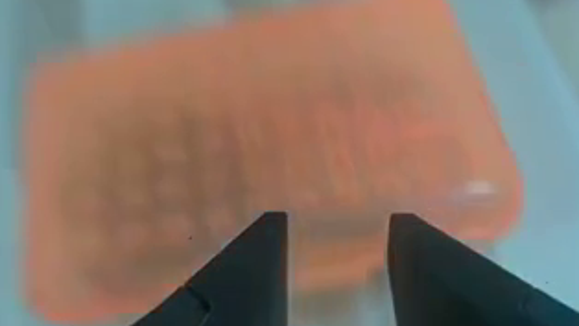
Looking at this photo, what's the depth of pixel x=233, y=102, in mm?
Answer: Approximately 258 mm
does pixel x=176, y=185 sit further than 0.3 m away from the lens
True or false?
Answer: False
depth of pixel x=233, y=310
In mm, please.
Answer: Approximately 69 mm
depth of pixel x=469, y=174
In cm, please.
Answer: Approximately 23.5 cm
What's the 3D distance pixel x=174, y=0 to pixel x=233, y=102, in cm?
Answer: Approximately 14.6 cm
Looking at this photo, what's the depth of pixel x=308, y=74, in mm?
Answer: Approximately 262 mm
